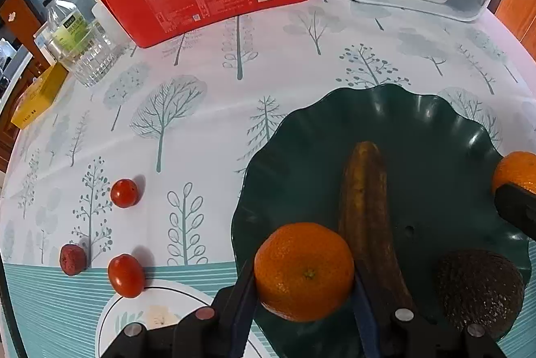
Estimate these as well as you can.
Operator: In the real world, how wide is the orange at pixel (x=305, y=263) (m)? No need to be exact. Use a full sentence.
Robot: The orange at pixel (x=305, y=263) is roughly 0.04 m across.
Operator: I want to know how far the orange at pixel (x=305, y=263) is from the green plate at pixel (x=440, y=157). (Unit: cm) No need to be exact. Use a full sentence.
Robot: The straight-line distance between the orange at pixel (x=305, y=263) and the green plate at pixel (x=440, y=157) is 16 cm.
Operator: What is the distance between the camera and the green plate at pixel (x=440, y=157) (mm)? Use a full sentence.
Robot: The range from the camera to the green plate at pixel (x=440, y=157) is 183 mm.
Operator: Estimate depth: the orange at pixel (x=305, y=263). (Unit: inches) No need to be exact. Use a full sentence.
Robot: The orange at pixel (x=305, y=263) is at a depth of 4 in.
